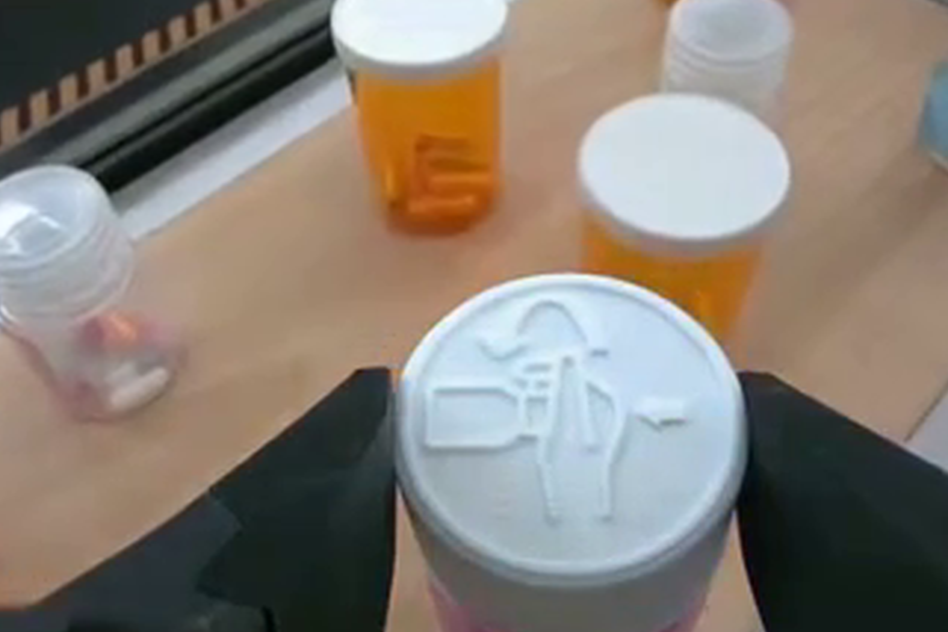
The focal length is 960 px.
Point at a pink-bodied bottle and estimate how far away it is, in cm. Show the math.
Pixel: (565, 482)
Opposite edges: (409, 518), (733, 518)
Size in the image = 733 - 409 = 324 px
Real size ≈ 3.2 cm
Distance = focal length × real size / size in the image = 960 × 3.2 / 324 = 9.5 cm
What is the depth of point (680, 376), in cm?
10.0
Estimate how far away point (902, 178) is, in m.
0.290
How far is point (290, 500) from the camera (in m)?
0.073
